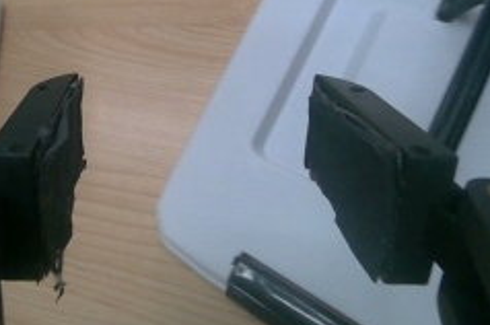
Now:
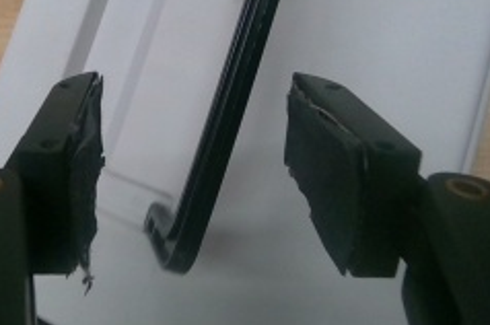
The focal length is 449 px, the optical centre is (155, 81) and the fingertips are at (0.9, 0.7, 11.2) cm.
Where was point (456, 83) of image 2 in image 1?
out of view
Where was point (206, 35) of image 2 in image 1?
[417, 57]
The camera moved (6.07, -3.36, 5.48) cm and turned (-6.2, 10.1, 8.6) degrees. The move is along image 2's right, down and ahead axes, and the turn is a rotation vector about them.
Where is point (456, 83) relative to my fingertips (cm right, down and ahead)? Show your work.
Match in image 1: out of view, so can't triangulate
Estimated depth ≈ 14.1 cm
Right of the camera = (x − centre x) × depth ÷ focal length = (456 − 155) × 14.1 ÷ 449 = 9.5 cm
Down from the camera = (y − centre y) × depth ÷ focal length = (83 − 81) × 14.1 ÷ 449 = 0.1 cm
From the fingertips = (right, down, depth) − fingertips = (9.5, 0.1, 14.1) − (0.9, 0.7, 11.2) = (8.6, -0.6, 2.9) cm
Between the fingers? no
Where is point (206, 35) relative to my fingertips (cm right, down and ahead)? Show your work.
Match in image 1: (417, 57)
Lens distortion: small
With the camera's turn undone = (417, 57) rotated by (6.2, -10.1, -8.6) degrees = (314, -19)
Disparity in x = 314 − 206 = 108 px
Pixels from centre = 314 − 155 = 159 px
Depth = (focal length × move right − pixels from centre × move ahead) ÷ disparity = (449 × 6.07 − 159 × 5.48) ÷ 108 = (2725.43 − 871.32) ÷ 108 = 1854.11 ÷ 108 = 17.2 cm
Right of the camera = (x − centre x) × depth ÷ focal length = (206 − 155) × 17.2 ÷ 449 = 2.0 cm
Down from the camera = (y − centre y) × depth ÷ focal length = (35 − 81) × 17.2 ÷ 449 = -1.8 cm
From the fingertips = (right, down, depth) − fingertips = (2.0, -1.8, 17.2) − (0.9, 0.7, 11.2) = (1.1, -2.5, 6.0) cm
Between the fingers? no
